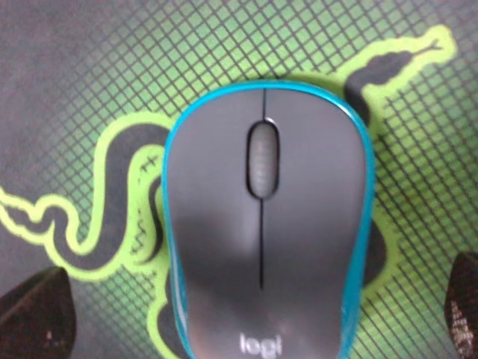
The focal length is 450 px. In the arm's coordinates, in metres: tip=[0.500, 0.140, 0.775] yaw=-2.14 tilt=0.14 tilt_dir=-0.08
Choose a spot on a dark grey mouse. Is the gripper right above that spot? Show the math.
Dark grey mouse: pixel (265, 225)
Going straight down, the gripper lands at: (255, 292)
Offset right in the image ≈ 0.003 m
Offset up in the image ≈ 0.022 m
Image right, in the arm's axes = (cos(yaw), sin(yaw)) = (cos(-2.14), sin(-2.14)) = (-0.539, -0.842)
Image up, in the arm's axes = (-sin(yaw), cos(yaw)) = (0.842, -0.539)
Move = offset right × image right + offset up × image up = 0.003 × (-0.539, -0.842) + 0.022 × (0.842, -0.539) = (0.017, -0.014) m
New position = tip + move = (0.500, 0.140) + (0.017, -0.014) = (0.517, 0.126) m
Distance to move = √(0.017² + (-0.014)²) = 0.022 m
Lined up (within 0.02 m)? 0.022 ≥ 0.02, so no
